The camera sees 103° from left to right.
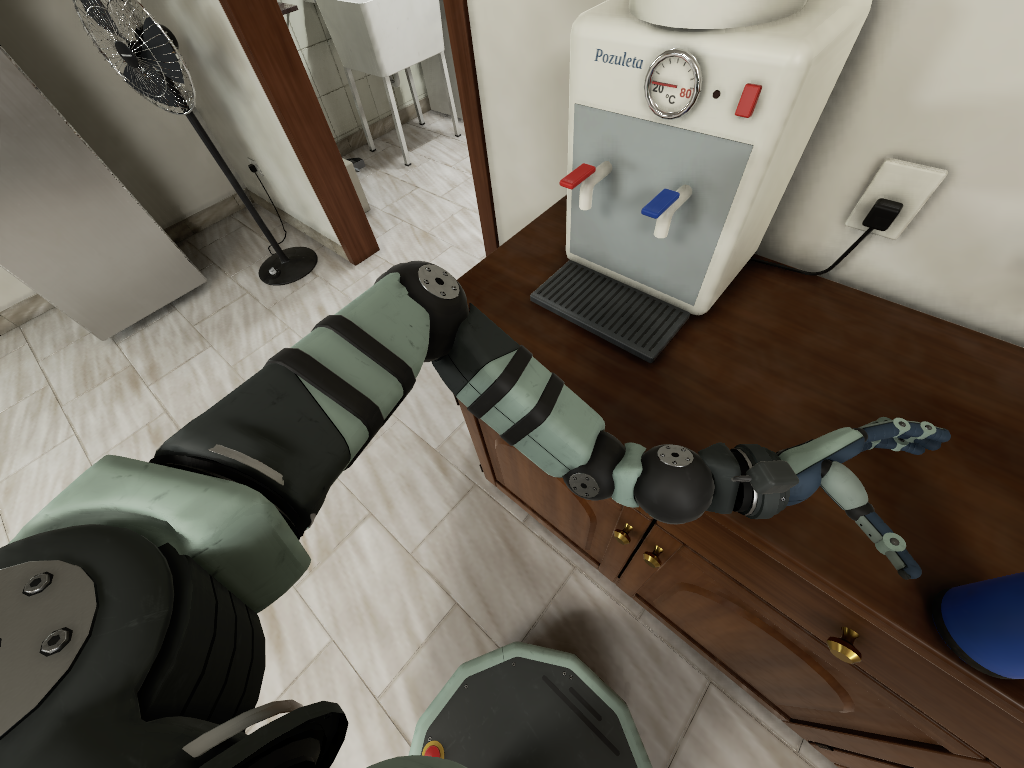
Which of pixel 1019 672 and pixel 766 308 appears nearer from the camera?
pixel 1019 672

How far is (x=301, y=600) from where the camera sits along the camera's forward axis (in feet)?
4.17

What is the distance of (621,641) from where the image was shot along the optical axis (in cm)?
113.6

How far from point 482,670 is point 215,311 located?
2.17 metres

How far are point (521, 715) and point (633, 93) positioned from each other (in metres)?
1.13

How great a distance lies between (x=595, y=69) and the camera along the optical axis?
0.51 metres

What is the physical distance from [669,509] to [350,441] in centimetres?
26.1

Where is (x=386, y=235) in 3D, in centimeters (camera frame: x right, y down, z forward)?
(-73.7, -87.2, 238.9)

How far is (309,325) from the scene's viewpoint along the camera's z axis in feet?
6.56

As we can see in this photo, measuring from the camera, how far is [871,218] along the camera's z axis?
1.906ft

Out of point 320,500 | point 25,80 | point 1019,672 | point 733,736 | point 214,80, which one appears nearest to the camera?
point 320,500

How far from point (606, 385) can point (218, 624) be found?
1.709 ft

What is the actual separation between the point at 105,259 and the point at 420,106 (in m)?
2.49

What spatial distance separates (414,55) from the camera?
8.184 ft

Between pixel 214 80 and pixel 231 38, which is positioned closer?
pixel 231 38

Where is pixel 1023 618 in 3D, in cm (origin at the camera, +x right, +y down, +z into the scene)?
(41.0, 18.8, 32.6)

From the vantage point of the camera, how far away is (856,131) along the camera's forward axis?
558mm

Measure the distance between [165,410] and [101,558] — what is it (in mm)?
2113

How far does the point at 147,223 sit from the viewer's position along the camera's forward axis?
1.91 metres

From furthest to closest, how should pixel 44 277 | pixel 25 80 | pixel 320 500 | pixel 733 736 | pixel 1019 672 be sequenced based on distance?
pixel 44 277, pixel 25 80, pixel 733 736, pixel 1019 672, pixel 320 500

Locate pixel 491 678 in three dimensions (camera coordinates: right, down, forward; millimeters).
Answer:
(-46, 660, 912)

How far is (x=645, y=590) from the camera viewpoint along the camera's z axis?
1.00 meters

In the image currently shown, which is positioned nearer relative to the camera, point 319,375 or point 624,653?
point 319,375
